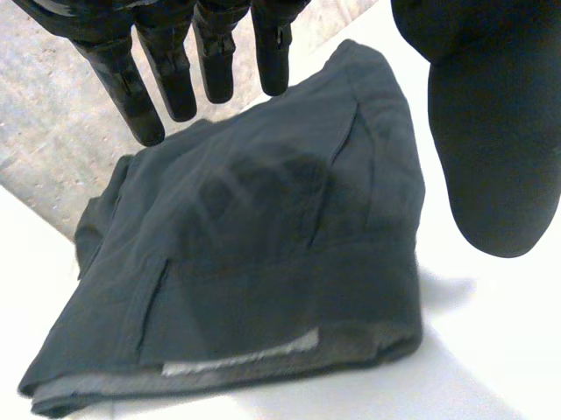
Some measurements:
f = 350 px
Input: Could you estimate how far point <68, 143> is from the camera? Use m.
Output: The depth is 0.467 metres.
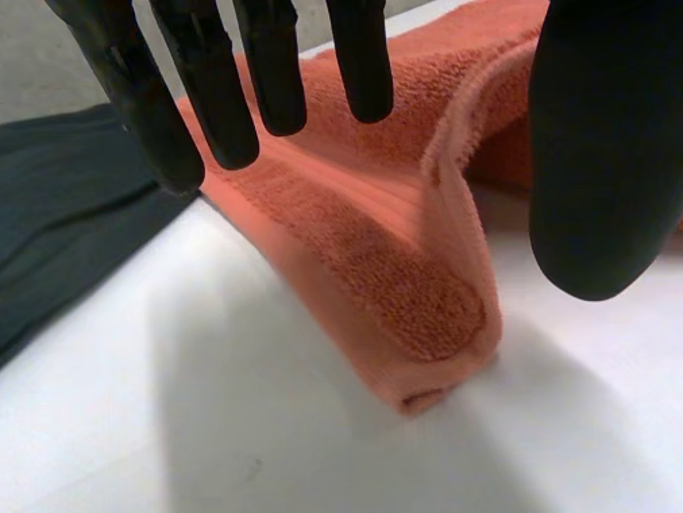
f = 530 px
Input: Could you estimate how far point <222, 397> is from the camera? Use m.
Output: The depth is 0.159 metres.
